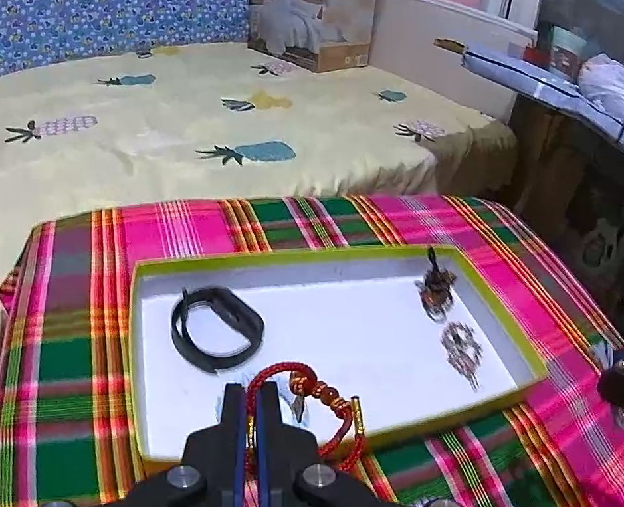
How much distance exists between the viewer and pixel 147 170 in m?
0.58

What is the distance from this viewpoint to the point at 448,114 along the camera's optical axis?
1160 mm

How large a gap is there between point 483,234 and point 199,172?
40.9 cm

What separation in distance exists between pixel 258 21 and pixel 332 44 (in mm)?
332

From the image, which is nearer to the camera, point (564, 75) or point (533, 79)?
point (533, 79)

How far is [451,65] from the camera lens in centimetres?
128.2

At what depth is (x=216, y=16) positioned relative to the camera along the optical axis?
133.3cm

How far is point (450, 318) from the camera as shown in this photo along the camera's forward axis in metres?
0.33

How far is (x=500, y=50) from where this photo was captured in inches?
44.83

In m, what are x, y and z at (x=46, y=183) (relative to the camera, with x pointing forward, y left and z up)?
(0.512, 0.391, 0.114)

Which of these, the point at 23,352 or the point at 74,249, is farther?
the point at 74,249

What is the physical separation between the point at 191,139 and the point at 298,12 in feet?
2.85

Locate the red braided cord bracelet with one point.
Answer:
[324,397]

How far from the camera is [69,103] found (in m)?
0.80

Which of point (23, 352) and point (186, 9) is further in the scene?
point (186, 9)

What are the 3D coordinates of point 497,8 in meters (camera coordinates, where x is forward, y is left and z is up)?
(1.183, -0.705, 0.887)

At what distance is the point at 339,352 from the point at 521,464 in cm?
15.8

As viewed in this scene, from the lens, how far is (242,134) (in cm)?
75.6
